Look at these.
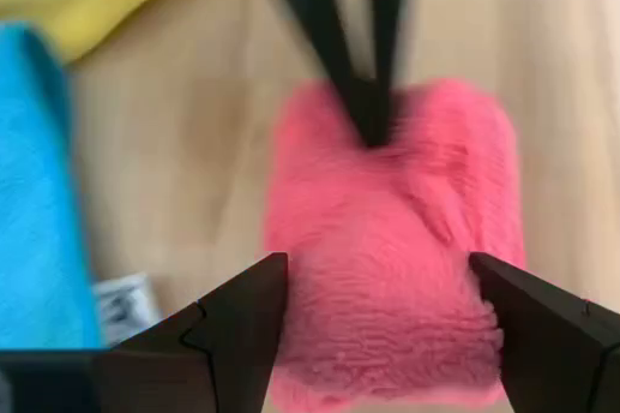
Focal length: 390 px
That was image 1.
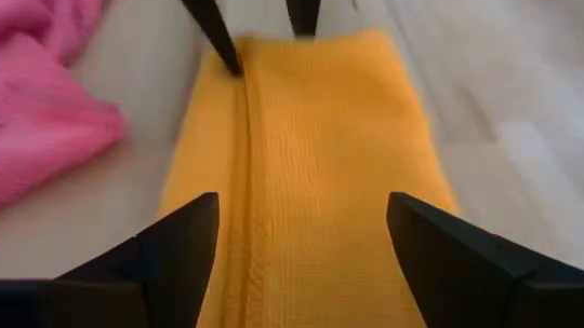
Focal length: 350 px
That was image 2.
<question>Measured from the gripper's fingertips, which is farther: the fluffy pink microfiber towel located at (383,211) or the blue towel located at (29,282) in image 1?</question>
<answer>The blue towel</answer>
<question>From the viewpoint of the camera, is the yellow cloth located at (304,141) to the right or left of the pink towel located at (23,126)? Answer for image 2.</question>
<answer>Right</answer>
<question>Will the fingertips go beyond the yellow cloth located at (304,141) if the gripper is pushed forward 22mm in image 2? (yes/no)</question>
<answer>No</answer>
